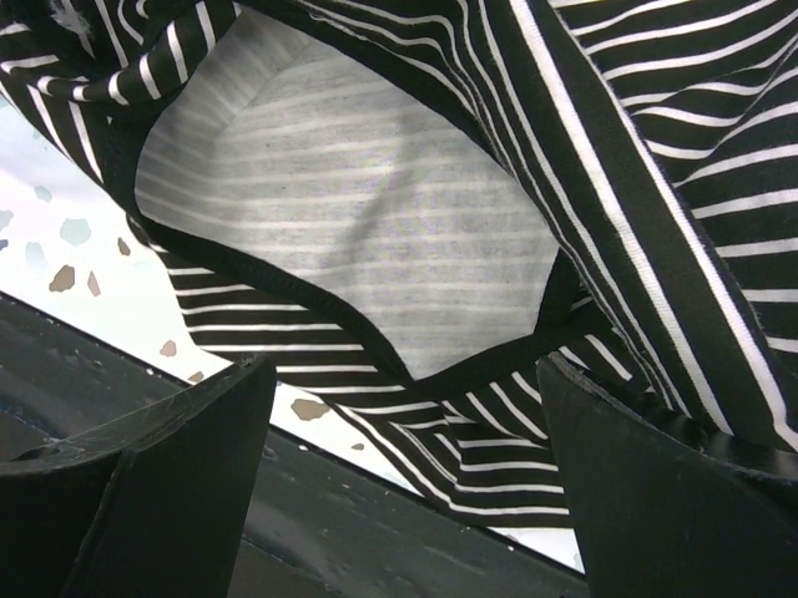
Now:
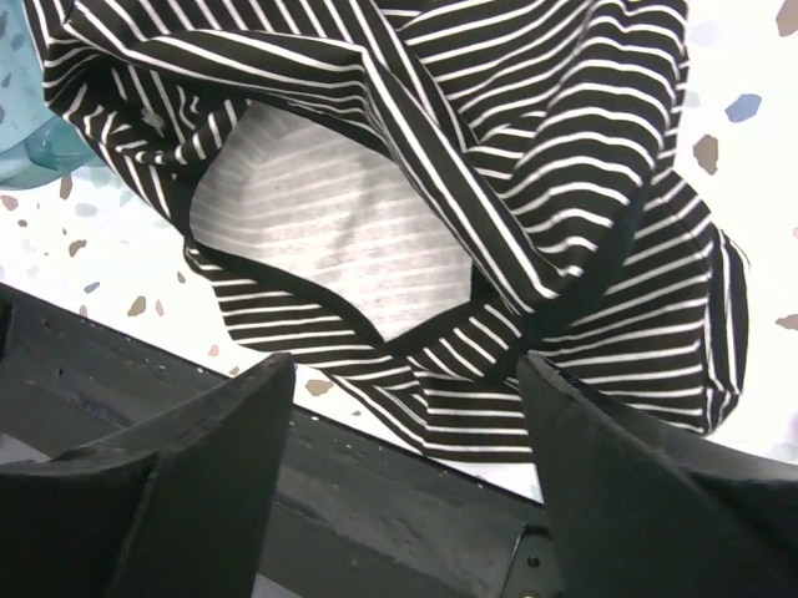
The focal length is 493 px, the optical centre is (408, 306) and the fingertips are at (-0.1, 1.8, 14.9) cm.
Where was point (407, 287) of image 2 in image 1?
[446, 303]
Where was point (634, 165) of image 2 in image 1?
out of view
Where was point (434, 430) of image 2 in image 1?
[467, 491]
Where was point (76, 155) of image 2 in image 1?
out of view
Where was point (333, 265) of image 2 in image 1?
[344, 264]
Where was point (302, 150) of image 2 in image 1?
[312, 94]
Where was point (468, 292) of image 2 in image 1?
[533, 321]
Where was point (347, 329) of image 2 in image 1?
[353, 343]
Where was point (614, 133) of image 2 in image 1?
out of view
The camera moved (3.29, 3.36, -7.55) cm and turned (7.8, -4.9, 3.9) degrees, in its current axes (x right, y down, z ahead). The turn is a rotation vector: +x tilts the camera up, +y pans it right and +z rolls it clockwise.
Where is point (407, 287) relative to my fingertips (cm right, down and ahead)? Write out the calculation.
In image 1: (446, 303)
Lens distortion: small
With the camera's turn undone = (446, 303) rotated by (-7.8, 4.9, -3.9) degrees = (491, 367)
Disparity in x = 491 - 407 = 84 px
Pixels from centre = 491 - 408 = 83 px
Depth = (focal length × move right - pixels from centre × move ahead) / disparity = (493 × 3.29 - 83 × (-7.55)) / 84 = (1621.97 - (-626.65)) / 84 = 2248.62 / 84 = 26.8 cm
Right of the camera = (x - centre x) × depth / focal length = (407 - 408) × 26.8 / 493 = -0.1 cm
Down from the camera = (y - centre y) × depth / focal length = (287 - 306) × 26.8 / 493 = -1.0 cm
From the fingertips = (right, down, depth) - fingertips = (-0.1, -1.0, 26.8) - (-0.1, 1.8, 14.9) = (0.0, -2.8, 11.9) cm
Between the fingers? no
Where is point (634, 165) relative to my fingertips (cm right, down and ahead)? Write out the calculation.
In image 1: out of view, so can't triangulate
Depth ≈ 15.7 cm
Right of the camera ≈ 7.3 cm
Down from the camera ≈ -4.6 cm
From the fingertips = (right, down, depth) - fingertips = (7.3, -4.6, 15.7) - (-0.1, 1.8, 14.9) = (7.4, -6.4, 0.8) cm
Between the fingers? no
